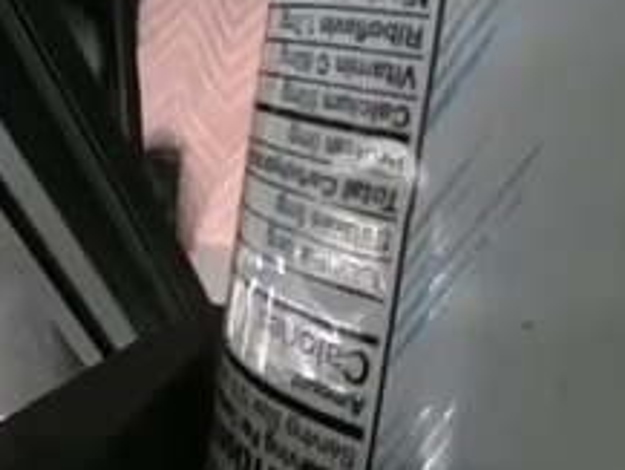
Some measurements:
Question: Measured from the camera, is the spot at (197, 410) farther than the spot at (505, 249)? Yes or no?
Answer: Yes

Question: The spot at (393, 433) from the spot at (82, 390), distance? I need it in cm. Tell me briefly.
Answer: 2.8 centimeters or so.

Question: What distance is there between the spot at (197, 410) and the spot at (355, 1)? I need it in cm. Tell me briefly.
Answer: Just about 4.2 centimeters.

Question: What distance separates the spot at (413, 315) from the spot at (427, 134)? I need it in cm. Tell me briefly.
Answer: About 1.4 centimeters apart.

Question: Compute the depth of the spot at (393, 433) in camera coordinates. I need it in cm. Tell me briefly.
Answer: Estimated at 7.4 centimeters.

